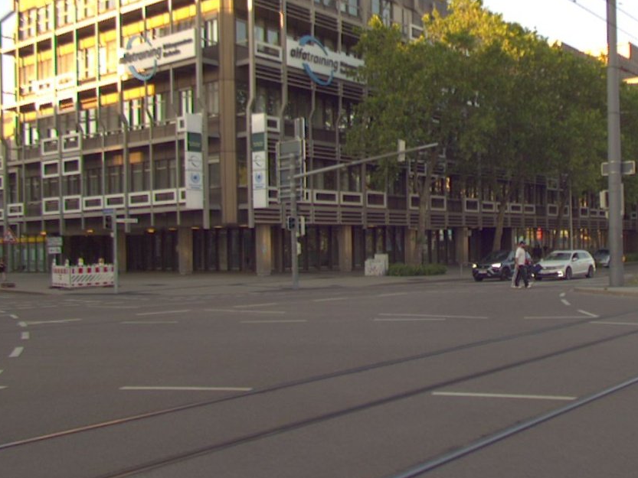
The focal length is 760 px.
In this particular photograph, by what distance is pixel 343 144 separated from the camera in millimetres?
51396

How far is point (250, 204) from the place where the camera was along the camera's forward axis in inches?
1722

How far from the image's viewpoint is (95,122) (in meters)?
58.7

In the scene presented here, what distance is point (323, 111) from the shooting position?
164 ft

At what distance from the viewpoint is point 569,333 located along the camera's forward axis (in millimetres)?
12909

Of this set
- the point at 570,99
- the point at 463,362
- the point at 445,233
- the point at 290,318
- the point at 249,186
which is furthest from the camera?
the point at 445,233

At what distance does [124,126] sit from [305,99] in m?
11.2

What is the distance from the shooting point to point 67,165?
55.1 metres

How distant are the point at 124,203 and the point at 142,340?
35.9 metres

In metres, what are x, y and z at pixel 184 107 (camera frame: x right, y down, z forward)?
(-8.21, -8.00, 49.03)

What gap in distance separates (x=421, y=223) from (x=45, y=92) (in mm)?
27100

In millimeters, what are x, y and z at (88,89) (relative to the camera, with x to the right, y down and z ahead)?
(-14531, -9270, 51009)

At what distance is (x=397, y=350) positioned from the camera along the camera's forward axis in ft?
37.2

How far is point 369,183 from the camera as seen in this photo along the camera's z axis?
151 ft

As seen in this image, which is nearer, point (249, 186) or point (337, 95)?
point (337, 95)

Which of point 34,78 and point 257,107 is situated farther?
point 34,78

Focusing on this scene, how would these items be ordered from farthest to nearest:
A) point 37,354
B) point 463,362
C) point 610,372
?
point 37,354 → point 463,362 → point 610,372

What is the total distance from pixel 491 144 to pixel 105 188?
81.5 ft

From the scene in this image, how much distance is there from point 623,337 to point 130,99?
42.8 meters

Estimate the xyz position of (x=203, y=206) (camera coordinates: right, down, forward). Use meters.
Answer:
(-6.31, -1.75, 43.61)

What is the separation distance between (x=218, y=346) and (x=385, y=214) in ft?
134

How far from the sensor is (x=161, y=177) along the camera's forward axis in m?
53.8

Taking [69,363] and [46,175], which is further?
[46,175]
